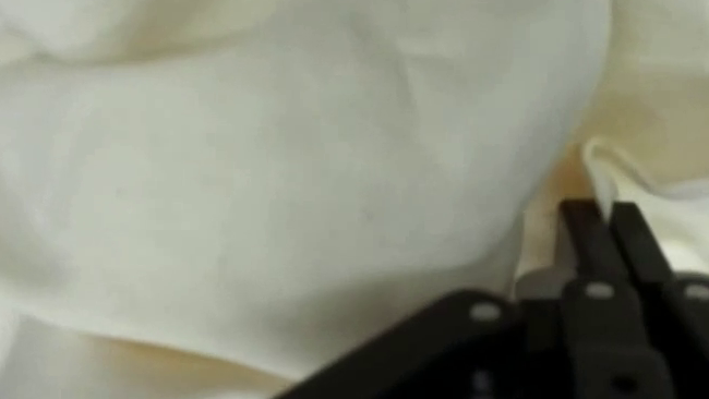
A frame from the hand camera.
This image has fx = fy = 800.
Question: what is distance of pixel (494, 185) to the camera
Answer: Looks like 16.6 centimetres.

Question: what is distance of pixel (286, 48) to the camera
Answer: Looks like 17.7 centimetres.

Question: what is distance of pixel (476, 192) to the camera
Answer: Looks like 16.7 centimetres.

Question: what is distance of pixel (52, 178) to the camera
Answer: Looks like 18.6 centimetres.

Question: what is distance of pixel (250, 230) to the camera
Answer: Looks like 17.9 centimetres.

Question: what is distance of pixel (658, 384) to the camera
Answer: Looks like 9.3 centimetres.

